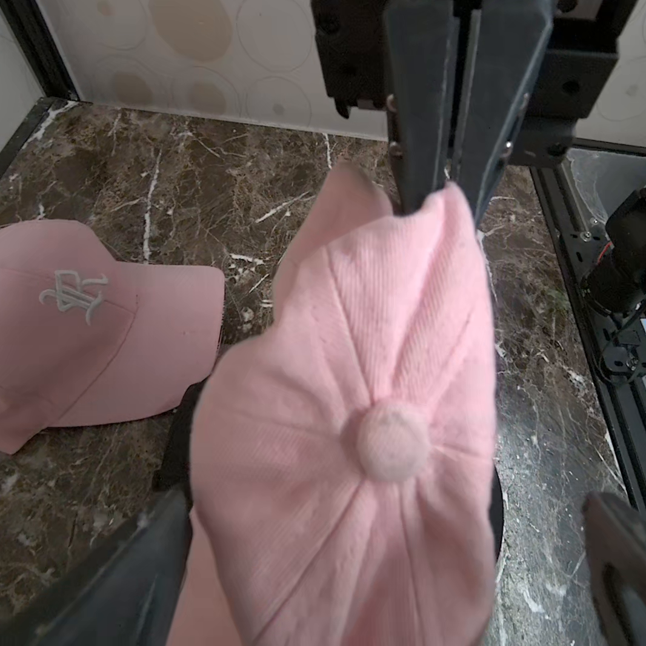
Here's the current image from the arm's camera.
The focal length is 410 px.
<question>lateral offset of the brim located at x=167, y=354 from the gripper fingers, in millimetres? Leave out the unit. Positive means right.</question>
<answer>-197</answer>
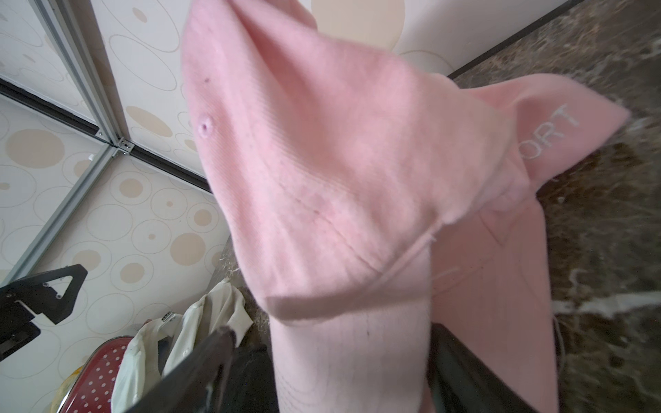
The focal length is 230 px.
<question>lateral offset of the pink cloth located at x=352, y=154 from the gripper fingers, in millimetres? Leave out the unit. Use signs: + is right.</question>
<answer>+6</answer>
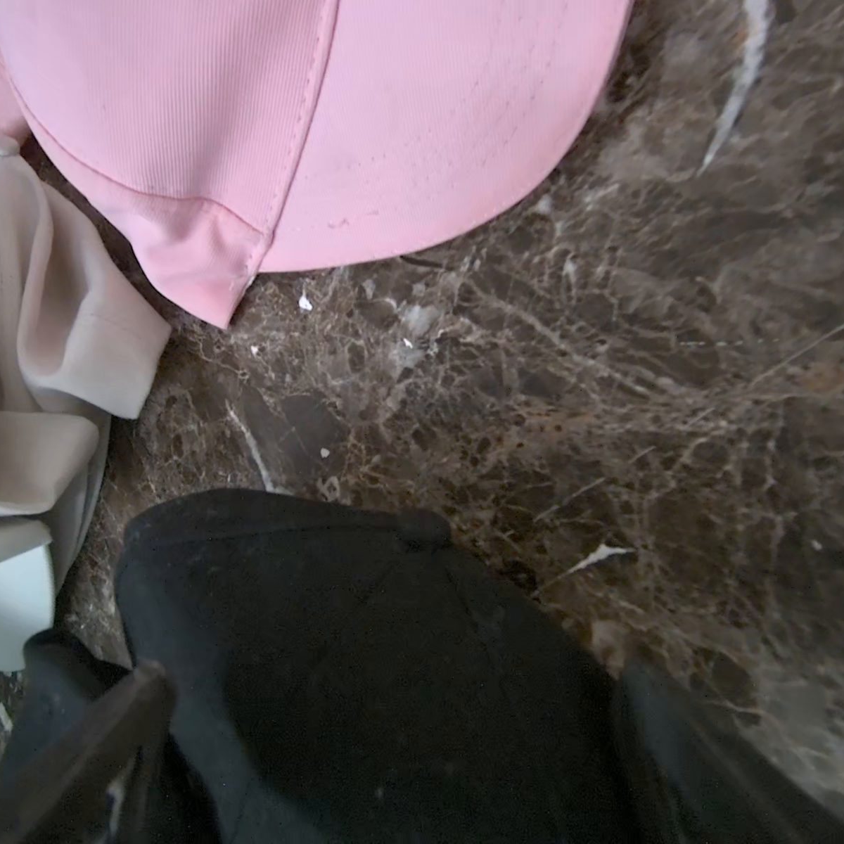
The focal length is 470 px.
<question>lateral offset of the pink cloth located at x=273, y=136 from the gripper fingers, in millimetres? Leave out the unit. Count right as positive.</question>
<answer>-41</answer>
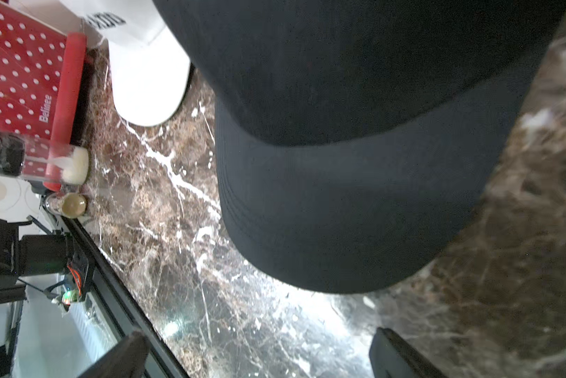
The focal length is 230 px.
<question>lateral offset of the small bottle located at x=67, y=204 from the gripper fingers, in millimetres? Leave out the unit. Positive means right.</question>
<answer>-324</answer>
